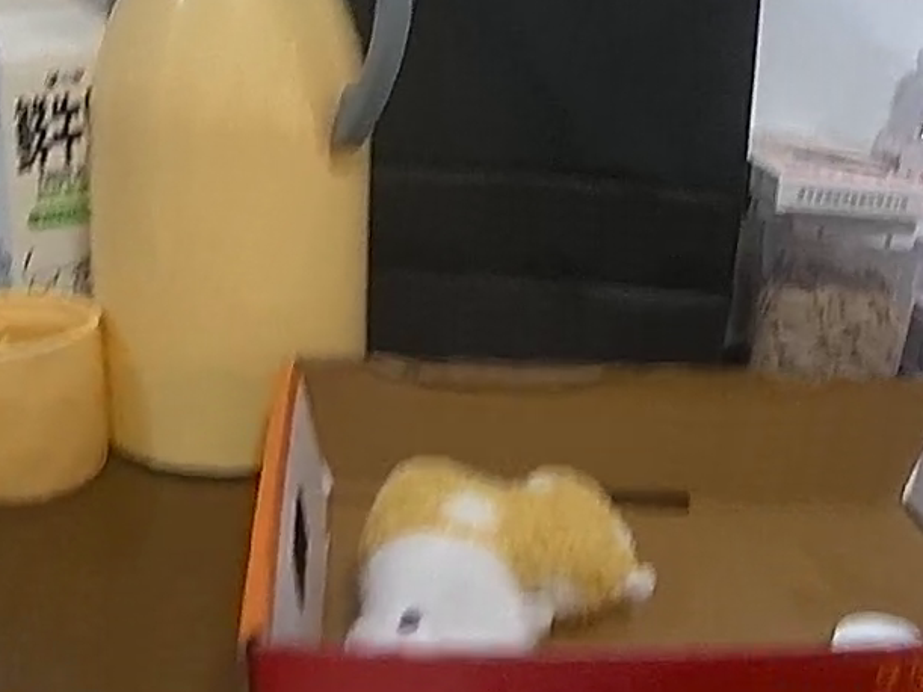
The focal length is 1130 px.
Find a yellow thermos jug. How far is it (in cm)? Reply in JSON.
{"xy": [236, 97], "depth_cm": 48.9}
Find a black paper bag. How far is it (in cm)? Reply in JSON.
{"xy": [562, 138], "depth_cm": 63.9}
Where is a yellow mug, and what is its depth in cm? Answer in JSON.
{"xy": [0, 417], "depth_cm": 50.1}
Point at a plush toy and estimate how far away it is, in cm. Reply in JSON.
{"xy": [470, 561], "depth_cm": 38.5}
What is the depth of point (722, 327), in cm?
67.0
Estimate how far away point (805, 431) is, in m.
0.527
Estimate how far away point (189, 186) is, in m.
0.503
